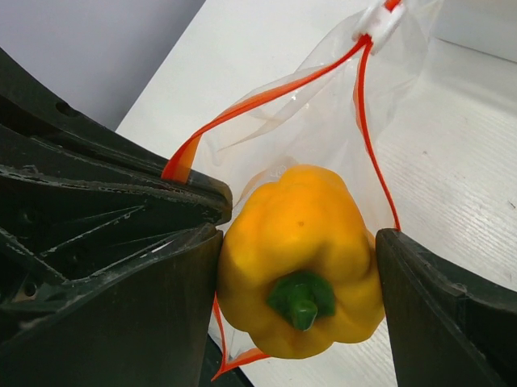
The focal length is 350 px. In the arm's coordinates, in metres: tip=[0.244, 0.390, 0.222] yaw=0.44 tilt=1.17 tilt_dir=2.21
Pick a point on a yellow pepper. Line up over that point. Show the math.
Yellow pepper: pixel (299, 288)
Where the gripper would land: (299, 234)
Gap right in the image ≈ 0.010 m
Gap up in the image ≈ -0.023 m
Image right, in the arm's axes = (cos(yaw), sin(yaw)) = (cos(0.44), sin(0.44)) = (0.905, 0.426)
Image up, in the arm's axes = (-sin(yaw), cos(yaw)) = (-0.426, 0.905)
Move = gap right × image right + gap up × image up = 0.010 × (0.905, 0.426) + (-0.023) × (-0.426, 0.905) = (0.019, -0.017) m
New position = tip + move = (0.244, 0.390) + (0.019, -0.017) = (0.263, 0.373) m
Length of the move = √(0.019² + (-0.017)²) = 0.025 m
Already lined up (within 0.02 m)? 0.025 ≥ 0.02, so no
